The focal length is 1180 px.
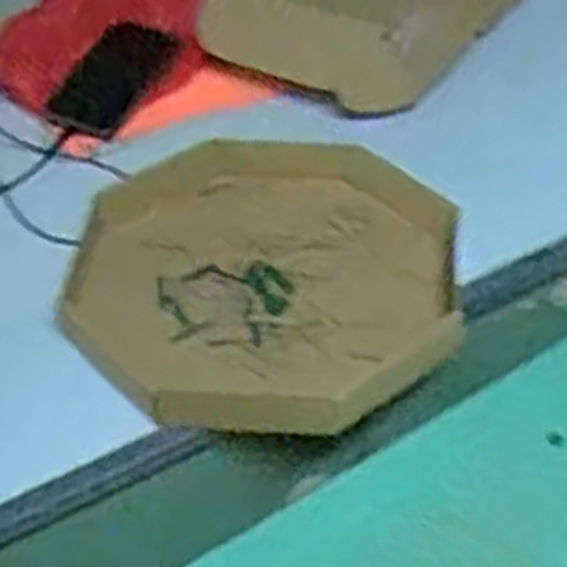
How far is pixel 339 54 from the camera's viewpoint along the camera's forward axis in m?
1.205

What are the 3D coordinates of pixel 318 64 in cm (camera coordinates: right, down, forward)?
(3.5, -21.9, 120.6)

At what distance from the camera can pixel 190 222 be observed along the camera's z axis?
0.970 m

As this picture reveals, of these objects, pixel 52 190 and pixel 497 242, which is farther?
pixel 497 242

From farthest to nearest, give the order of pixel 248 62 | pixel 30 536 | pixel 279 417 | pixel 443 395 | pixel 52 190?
pixel 248 62, pixel 52 190, pixel 443 395, pixel 279 417, pixel 30 536

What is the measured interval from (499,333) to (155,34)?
1.478 feet

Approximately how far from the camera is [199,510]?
0.852 metres

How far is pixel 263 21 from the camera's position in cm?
119.6

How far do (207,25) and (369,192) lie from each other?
0.894ft

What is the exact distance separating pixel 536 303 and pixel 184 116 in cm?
39.7

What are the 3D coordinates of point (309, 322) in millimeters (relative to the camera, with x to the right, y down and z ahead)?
(20, 30, 903)

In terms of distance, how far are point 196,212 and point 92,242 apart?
0.098 meters

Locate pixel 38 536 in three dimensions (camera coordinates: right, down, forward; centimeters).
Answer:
(-16.4, 16.8, 77.5)

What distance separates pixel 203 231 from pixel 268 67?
0.956 feet

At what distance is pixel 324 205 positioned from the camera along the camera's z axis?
1.022m

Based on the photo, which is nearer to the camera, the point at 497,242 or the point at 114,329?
the point at 114,329

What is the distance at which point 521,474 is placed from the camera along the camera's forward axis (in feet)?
2.735

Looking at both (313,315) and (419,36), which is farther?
(419,36)

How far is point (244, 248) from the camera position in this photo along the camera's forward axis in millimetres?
988

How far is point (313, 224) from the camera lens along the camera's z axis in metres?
1.018

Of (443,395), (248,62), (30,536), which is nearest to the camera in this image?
(30,536)

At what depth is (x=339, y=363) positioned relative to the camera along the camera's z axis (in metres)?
0.927

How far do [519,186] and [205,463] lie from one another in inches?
23.09
